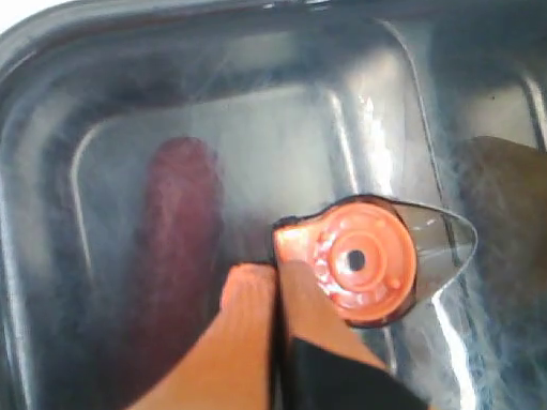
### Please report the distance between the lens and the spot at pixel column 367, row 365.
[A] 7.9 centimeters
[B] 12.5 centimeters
A

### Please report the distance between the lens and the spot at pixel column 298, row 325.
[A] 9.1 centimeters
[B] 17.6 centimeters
A

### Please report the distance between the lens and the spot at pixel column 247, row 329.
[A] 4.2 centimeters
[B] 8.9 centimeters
B

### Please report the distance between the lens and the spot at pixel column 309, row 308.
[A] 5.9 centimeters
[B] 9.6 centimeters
B

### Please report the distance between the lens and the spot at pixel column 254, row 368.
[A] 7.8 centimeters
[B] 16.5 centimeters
A

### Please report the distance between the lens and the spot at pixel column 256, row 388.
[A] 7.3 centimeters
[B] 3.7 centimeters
A

